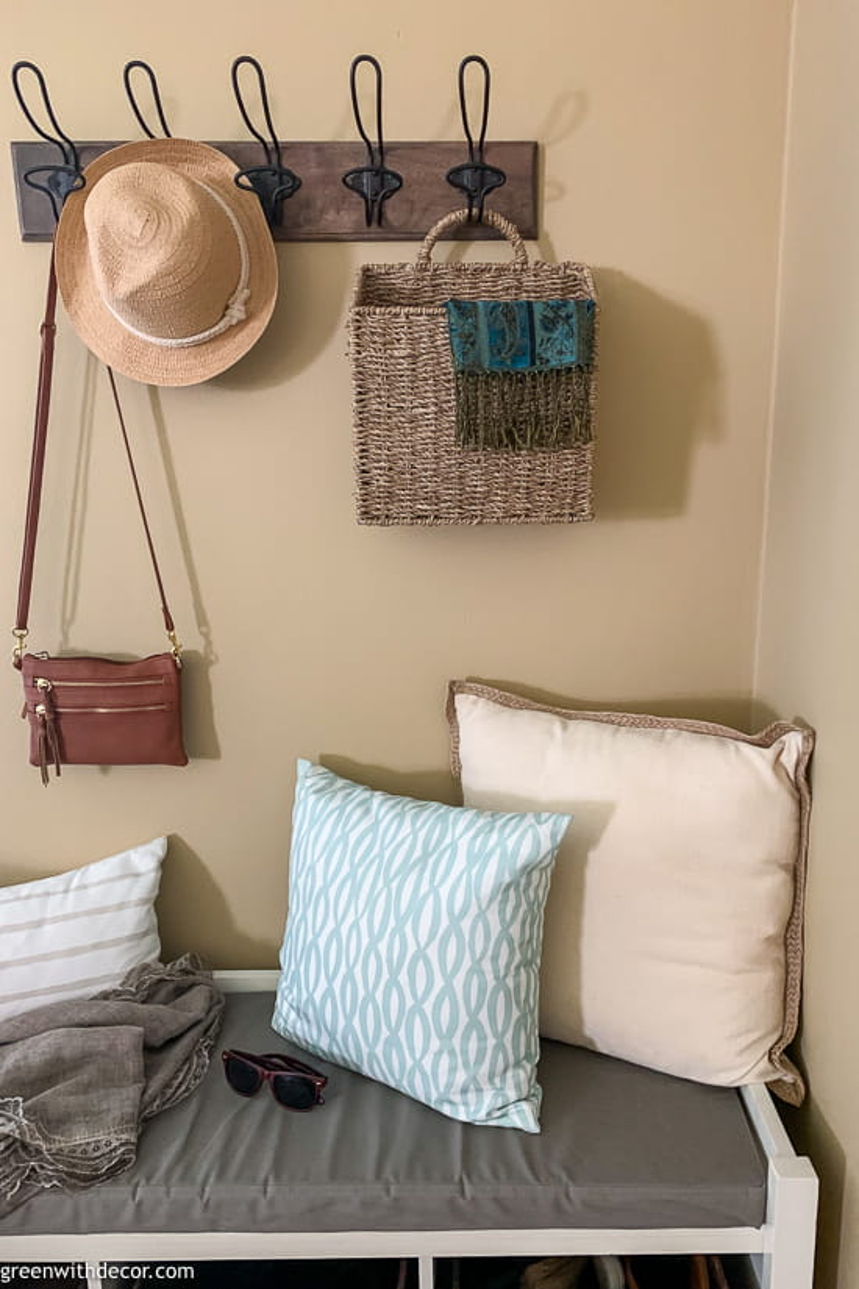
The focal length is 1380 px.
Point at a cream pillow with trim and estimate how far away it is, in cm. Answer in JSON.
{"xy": [658, 878], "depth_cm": 175.8}
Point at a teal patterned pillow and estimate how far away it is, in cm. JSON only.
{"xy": [419, 946], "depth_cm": 169.8}
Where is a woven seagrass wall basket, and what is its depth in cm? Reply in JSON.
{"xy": [458, 411], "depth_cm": 172.1}
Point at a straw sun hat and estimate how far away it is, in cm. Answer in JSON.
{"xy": [167, 261], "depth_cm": 169.0}
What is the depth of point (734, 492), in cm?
189.2
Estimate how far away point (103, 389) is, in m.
1.88
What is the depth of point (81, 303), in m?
1.80
